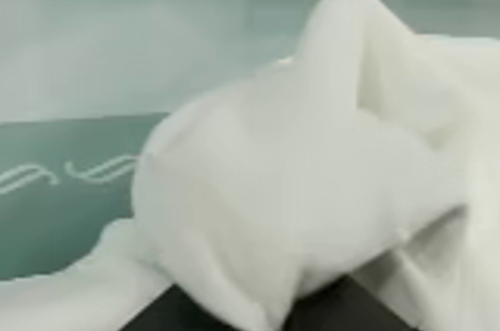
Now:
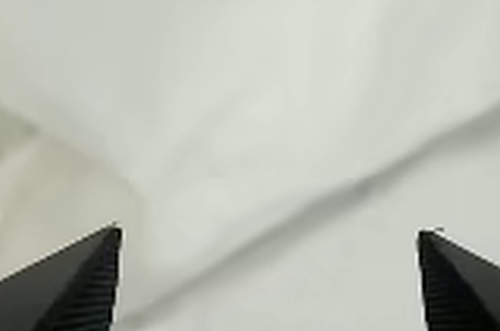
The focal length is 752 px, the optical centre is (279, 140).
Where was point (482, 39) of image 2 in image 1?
out of view
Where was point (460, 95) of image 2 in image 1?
out of view
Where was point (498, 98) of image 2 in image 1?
out of view
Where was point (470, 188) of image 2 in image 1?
out of view
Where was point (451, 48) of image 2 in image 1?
out of view
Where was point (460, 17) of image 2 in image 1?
out of view
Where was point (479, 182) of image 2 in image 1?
out of view
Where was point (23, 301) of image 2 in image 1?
on the gripper
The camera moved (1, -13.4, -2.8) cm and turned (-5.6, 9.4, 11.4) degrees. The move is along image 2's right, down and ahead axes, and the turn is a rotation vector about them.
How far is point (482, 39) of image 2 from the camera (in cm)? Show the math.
Same point in image 1: out of view, so can't triangulate
Estimated depth: about 47.0 cm
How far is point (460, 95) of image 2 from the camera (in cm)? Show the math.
Same point in image 1: out of view, so can't triangulate
Estimated depth: about 46.0 cm
